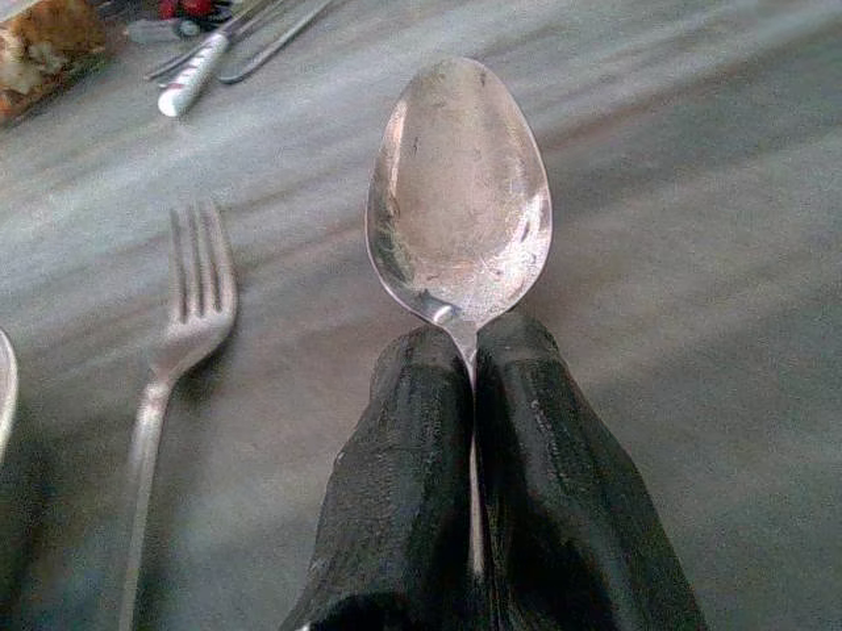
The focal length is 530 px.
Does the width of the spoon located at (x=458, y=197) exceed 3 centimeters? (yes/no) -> Yes
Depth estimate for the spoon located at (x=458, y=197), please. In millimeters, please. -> 116
